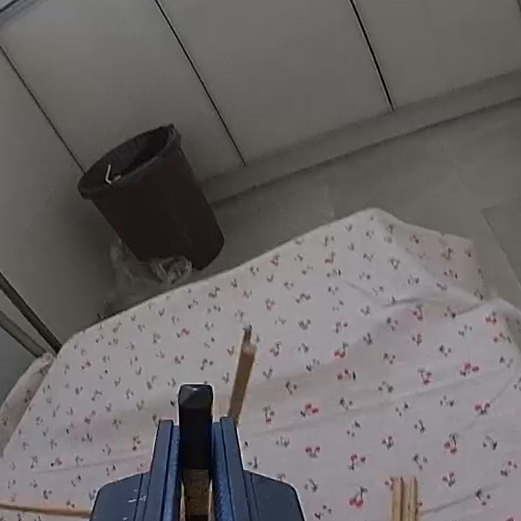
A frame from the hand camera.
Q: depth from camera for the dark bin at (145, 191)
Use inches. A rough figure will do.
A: 44
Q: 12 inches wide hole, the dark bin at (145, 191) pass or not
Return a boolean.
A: True
